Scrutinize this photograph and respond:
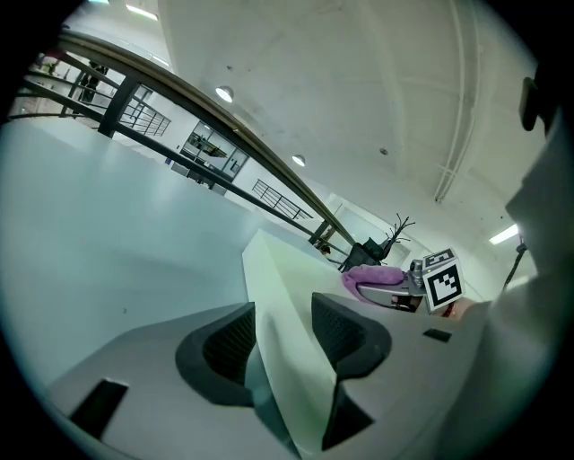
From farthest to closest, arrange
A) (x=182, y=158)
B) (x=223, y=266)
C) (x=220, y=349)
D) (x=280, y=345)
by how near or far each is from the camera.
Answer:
1. (x=182, y=158)
2. (x=223, y=266)
3. (x=280, y=345)
4. (x=220, y=349)

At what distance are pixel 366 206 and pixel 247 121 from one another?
6.089 m

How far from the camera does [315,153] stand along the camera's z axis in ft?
14.715

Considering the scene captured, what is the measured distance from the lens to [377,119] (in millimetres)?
2246

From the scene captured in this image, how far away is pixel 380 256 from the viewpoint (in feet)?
4.936

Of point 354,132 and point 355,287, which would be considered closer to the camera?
point 355,287

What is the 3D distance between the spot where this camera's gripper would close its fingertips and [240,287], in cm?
8.6

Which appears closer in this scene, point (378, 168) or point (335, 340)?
point (335, 340)

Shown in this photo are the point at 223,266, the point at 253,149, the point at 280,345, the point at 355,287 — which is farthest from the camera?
the point at 253,149

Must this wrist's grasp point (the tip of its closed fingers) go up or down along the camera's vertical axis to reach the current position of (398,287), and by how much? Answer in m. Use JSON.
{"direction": "down", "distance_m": 0.048}

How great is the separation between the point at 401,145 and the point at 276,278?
4062 mm

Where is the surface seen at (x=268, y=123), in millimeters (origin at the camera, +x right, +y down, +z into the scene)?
(-727, -4091, 4382)

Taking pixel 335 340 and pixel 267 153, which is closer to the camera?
pixel 335 340

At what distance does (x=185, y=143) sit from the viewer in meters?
4.640

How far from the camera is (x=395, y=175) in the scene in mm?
3083

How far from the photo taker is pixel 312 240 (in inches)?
47.98

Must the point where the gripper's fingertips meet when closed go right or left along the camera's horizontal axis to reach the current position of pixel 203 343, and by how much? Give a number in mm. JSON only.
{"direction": "left", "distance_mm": 42}

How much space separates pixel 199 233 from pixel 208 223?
5.2 centimetres

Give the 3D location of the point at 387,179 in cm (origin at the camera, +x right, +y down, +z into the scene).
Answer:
(297.4, -151.7, 334.9)

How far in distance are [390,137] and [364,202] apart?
8.246 ft

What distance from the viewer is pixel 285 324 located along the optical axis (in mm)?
98

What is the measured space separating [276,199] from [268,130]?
3009 millimetres

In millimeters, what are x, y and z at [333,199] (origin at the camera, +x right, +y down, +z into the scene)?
(1897, -1306, 5410)

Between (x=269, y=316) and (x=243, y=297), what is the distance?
0.174ft

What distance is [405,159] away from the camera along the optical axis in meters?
2.522

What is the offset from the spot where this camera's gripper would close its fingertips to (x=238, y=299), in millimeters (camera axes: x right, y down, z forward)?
(-65, 26, 30)

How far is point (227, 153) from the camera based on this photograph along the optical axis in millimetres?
5919
